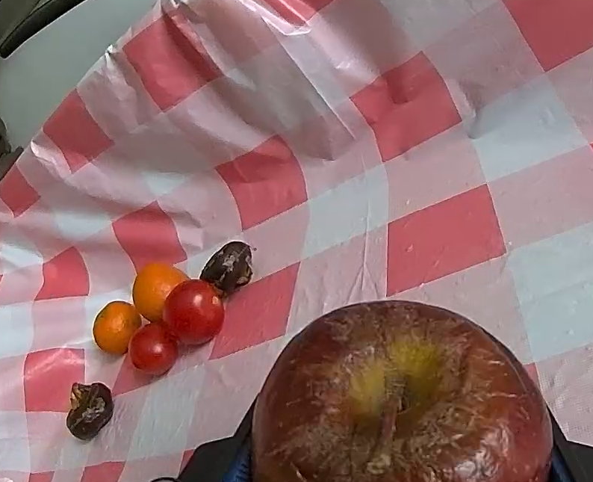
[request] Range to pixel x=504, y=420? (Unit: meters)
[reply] 0.07
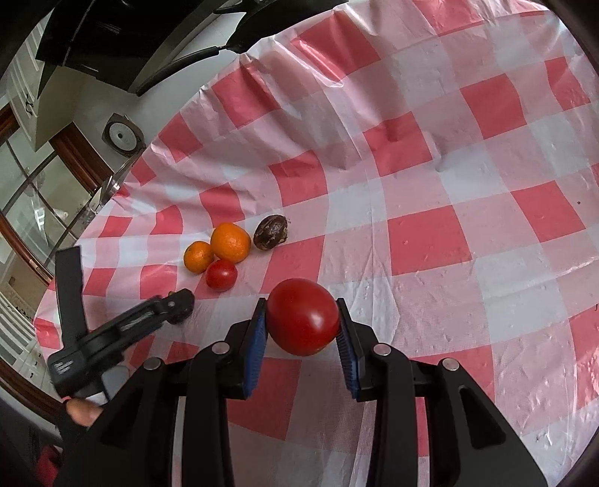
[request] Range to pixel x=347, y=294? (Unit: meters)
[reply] 0.15
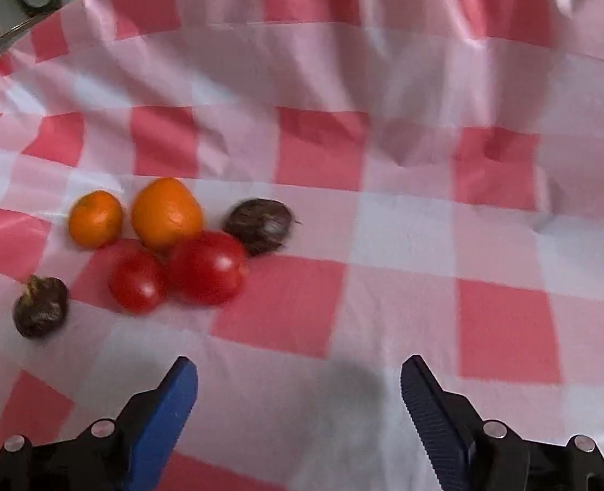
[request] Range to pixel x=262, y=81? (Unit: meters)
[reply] 0.18
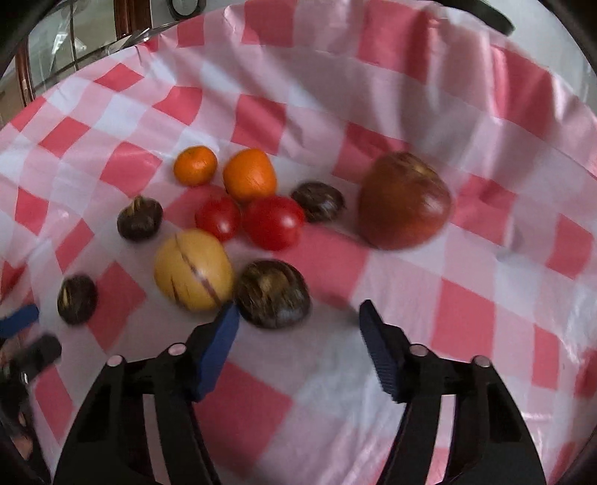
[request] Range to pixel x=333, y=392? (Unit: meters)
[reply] 0.10
